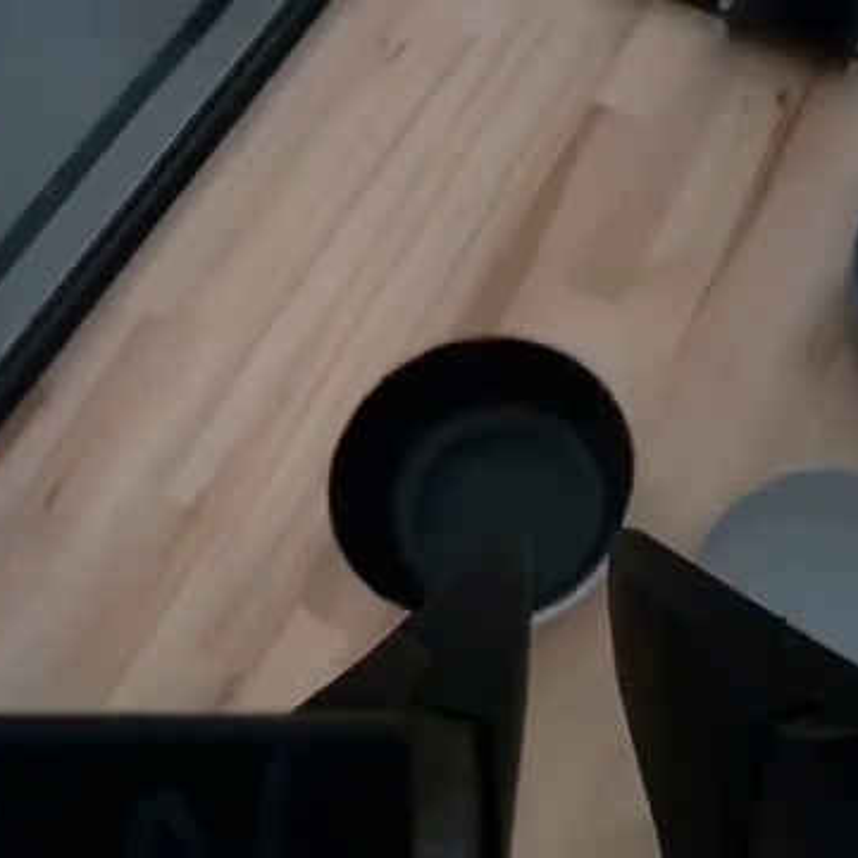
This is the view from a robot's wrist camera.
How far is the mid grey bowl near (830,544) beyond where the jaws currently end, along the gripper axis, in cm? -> 30.8
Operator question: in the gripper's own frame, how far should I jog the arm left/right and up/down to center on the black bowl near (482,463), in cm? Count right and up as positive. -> -2.6, -11.9
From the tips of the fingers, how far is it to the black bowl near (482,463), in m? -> 0.358
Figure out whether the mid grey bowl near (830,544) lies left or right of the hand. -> right
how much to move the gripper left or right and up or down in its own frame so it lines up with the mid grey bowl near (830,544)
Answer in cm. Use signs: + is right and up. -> 18.0, -15.9
